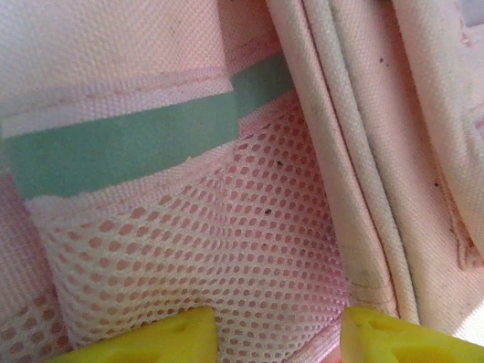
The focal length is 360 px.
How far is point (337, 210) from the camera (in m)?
0.086
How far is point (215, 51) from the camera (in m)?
0.072
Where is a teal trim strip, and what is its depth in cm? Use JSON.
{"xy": [92, 156], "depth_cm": 5.9}
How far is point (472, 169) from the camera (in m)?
0.080
